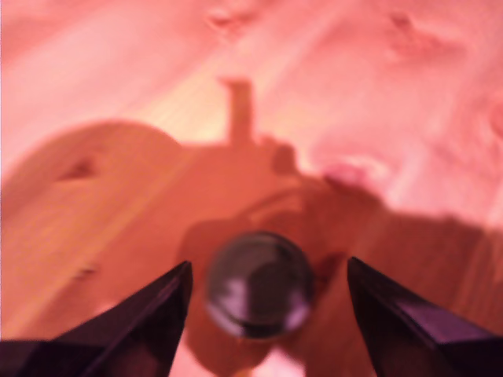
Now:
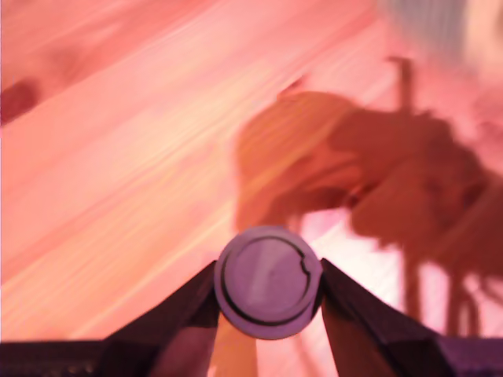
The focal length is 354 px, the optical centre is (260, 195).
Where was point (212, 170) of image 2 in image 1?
out of view
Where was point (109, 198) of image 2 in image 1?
out of view
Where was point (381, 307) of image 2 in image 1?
on the gripper
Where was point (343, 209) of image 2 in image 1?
hidden
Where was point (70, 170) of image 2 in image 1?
out of view
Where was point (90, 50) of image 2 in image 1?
out of view
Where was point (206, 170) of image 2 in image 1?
out of view
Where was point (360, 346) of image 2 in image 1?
on the gripper
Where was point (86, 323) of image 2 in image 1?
out of view
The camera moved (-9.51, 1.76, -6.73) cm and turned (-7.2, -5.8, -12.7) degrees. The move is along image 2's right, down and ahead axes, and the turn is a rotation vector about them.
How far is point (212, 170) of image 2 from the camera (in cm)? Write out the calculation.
In image 1: out of view, so can't triangulate
Depth by eye ≈ 22.8 cm
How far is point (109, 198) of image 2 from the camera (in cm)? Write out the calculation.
In image 1: out of view, so can't triangulate
Depth by eye ≈ 21.7 cm
